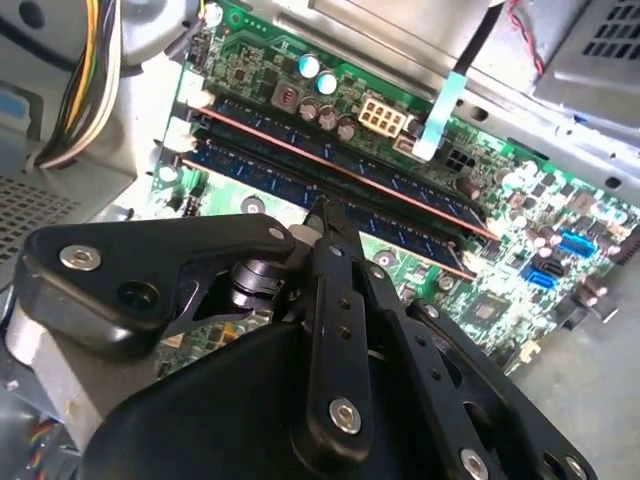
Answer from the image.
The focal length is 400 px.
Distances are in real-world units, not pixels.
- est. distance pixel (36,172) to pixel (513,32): 21.9 cm
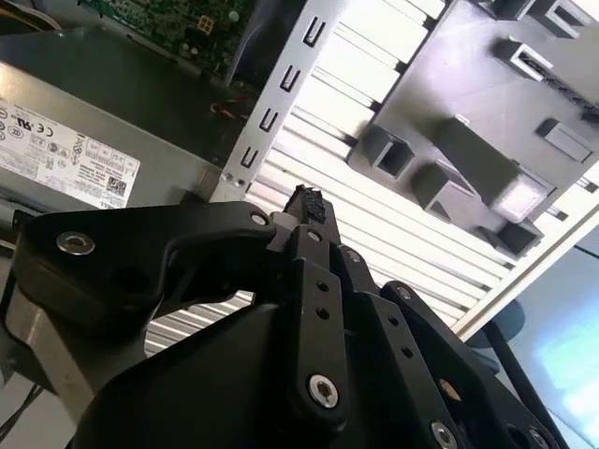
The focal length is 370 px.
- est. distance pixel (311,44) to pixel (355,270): 10.6 cm
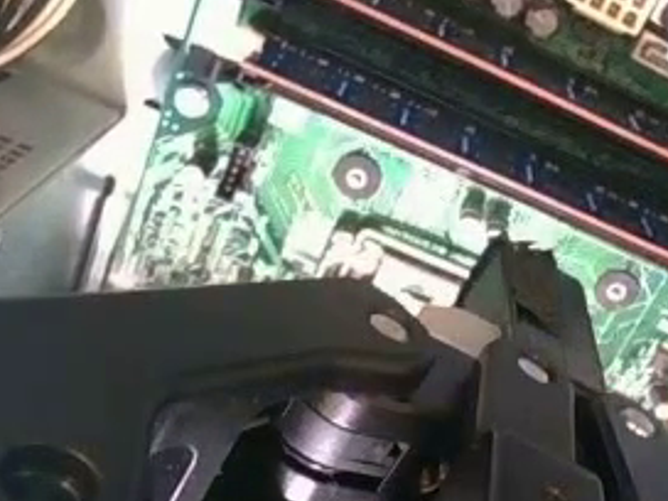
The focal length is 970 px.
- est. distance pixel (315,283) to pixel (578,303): 5.1 cm
